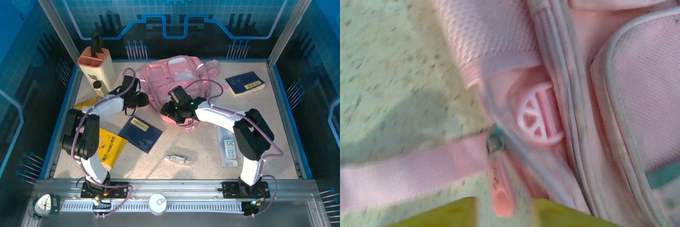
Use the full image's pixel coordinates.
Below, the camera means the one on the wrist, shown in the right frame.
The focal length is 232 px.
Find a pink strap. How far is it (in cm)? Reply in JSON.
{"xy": [388, 173], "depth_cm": 13.7}
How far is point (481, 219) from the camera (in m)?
0.155
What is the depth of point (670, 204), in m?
0.124
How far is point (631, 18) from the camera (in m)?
0.144
